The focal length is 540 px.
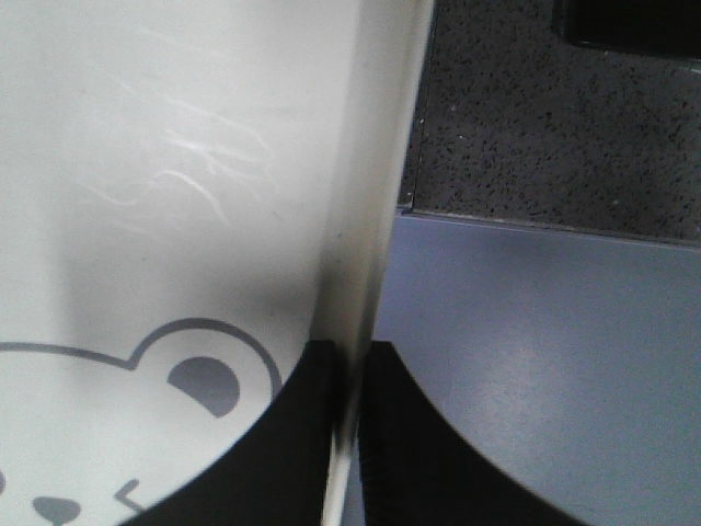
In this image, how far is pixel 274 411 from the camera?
8.6 centimetres

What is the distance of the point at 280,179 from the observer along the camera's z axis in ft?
0.420

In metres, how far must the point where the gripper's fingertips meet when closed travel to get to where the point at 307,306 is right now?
0.023

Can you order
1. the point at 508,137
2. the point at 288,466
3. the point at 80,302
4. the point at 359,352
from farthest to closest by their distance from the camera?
the point at 508,137 > the point at 80,302 > the point at 359,352 > the point at 288,466

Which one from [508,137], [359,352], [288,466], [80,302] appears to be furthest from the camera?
[508,137]

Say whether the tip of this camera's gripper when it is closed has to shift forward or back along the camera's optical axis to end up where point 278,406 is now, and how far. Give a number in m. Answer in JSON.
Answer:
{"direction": "back", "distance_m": 0.033}

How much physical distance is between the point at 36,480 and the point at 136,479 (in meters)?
0.027

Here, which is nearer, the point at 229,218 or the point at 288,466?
the point at 288,466

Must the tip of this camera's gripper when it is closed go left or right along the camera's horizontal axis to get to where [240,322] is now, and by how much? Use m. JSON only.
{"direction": "left", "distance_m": 0.028}

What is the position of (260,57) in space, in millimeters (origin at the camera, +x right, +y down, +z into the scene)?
(-20, -41, 118)

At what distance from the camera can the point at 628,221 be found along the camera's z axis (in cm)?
25.9

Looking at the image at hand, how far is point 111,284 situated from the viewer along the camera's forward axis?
0.135 m

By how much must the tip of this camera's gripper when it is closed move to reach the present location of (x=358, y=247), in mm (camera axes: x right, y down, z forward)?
(1, -29, 7)

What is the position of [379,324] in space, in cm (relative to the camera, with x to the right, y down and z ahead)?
(1.1, 3.3, 22.2)

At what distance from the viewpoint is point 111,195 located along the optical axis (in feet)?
0.426

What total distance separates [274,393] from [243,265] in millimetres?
34

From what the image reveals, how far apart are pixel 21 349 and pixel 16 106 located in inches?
2.40

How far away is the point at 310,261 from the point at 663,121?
0.209 metres

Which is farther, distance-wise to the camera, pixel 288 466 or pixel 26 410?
pixel 26 410

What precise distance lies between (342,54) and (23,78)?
0.225 feet

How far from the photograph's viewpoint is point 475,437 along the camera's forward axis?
10.09 inches

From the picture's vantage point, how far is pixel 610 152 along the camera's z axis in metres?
0.257

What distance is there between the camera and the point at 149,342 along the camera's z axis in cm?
13.8

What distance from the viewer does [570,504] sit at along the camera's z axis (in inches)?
9.74

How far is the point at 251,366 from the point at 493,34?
0.196 meters

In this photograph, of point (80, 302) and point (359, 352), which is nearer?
point (359, 352)

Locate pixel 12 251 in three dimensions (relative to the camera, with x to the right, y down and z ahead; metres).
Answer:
(-0.084, 0.002, 0.134)
